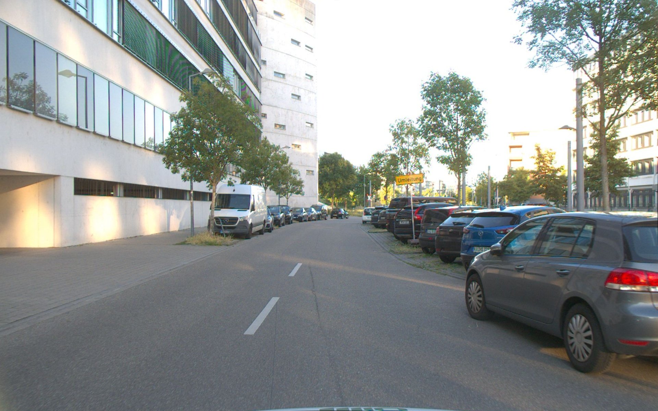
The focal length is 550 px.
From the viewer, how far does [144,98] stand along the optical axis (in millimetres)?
26461

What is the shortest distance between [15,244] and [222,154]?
7.82 meters

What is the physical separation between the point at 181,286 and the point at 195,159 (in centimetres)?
1263

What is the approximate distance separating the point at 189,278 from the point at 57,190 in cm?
917

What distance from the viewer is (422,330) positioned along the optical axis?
699 cm

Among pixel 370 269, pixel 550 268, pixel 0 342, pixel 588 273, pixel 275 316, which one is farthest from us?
pixel 370 269

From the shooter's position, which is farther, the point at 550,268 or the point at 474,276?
the point at 474,276

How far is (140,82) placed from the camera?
2592 centimetres

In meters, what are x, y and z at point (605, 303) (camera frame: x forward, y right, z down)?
(4.96, 2.43, 0.87)

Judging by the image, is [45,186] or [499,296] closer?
[499,296]

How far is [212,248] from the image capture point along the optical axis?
20.2 meters

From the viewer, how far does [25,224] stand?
1864 centimetres

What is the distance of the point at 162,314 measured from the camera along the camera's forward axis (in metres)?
7.79

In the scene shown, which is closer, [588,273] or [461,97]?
[588,273]

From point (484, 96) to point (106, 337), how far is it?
59.0 ft

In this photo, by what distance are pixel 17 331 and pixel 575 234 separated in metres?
6.67

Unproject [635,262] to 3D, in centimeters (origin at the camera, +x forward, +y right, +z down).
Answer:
(489, 266, 51)

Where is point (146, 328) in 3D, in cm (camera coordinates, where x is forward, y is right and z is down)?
(696, -236, 152)

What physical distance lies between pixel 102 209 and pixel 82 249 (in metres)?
3.58

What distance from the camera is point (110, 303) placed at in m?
8.88

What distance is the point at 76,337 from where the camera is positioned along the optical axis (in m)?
6.50

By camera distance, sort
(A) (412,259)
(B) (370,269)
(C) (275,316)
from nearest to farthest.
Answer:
1. (C) (275,316)
2. (B) (370,269)
3. (A) (412,259)

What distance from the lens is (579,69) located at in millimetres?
11049
